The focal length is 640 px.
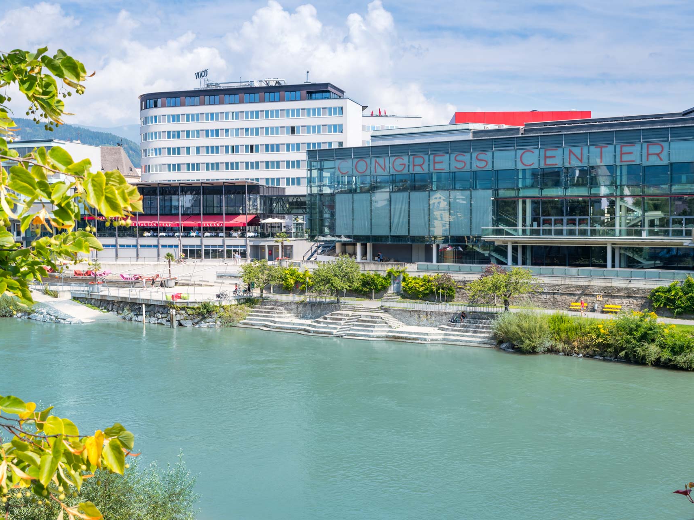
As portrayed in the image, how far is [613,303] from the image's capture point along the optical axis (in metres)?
38.0

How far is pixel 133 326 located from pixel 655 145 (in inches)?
1434

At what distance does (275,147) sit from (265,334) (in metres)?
37.2

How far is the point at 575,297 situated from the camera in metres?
39.0

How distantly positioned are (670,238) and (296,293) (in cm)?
2519

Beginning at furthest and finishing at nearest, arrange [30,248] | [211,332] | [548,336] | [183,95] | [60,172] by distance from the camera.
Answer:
[183,95] → [211,332] → [548,336] → [30,248] → [60,172]

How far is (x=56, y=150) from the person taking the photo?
3.42 meters

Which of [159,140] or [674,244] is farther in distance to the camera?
[159,140]

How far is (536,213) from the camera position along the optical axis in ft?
150

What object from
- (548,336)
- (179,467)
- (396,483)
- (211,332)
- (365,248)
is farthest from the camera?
(365,248)

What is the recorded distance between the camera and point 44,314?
4515cm

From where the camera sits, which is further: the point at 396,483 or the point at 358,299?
the point at 358,299

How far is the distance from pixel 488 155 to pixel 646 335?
757 inches

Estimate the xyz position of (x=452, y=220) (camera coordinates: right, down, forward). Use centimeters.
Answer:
(787, -296, 4817)

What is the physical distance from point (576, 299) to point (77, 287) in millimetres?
37055

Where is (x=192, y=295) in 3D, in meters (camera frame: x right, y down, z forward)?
(-11.15, 2.57, 46.37)

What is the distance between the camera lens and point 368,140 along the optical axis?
76.9m

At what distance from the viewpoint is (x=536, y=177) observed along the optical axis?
1787 inches

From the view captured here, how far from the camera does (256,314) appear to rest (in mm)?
43994

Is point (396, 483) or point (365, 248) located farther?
point (365, 248)

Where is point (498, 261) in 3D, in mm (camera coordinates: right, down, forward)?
(11176, 135, 47506)

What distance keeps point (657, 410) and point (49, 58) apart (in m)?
25.0

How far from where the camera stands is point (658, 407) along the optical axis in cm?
2456
